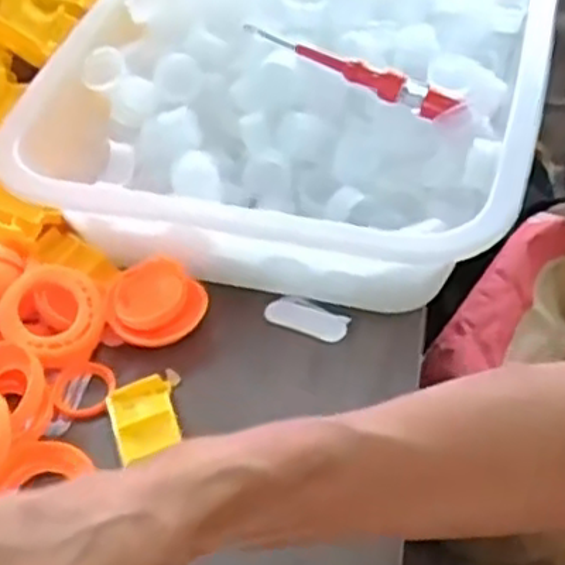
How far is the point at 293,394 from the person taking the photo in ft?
1.58

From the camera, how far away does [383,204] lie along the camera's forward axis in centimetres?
50.0

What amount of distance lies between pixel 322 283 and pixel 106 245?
13.4 centimetres

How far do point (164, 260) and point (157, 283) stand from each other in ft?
0.04

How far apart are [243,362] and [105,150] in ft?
0.52

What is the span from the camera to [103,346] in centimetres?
50.1

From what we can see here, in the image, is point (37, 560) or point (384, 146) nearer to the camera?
point (37, 560)

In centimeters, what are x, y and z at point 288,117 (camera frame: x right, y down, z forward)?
(0.4, -10.1, 53.9)

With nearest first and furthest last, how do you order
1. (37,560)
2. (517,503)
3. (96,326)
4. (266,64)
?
(37,560) → (517,503) → (96,326) → (266,64)

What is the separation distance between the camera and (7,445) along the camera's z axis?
429mm

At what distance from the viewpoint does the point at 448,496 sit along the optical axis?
0.31 m

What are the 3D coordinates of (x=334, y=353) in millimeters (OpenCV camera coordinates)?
(30, 42, 494)

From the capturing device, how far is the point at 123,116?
55.4 centimetres

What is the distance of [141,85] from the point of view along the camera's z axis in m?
0.55

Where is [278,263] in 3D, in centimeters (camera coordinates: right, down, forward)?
(-0.2, -1.0, 47.2)

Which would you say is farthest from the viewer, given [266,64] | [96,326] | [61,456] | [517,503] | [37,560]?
[266,64]

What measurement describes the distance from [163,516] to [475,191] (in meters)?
0.31

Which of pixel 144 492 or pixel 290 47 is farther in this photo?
pixel 290 47

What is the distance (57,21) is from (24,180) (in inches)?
9.15

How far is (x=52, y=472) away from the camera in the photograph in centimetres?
43.8

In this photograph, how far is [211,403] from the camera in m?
0.48

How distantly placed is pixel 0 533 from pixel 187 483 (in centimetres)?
5.6

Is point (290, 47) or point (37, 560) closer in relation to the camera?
point (37, 560)
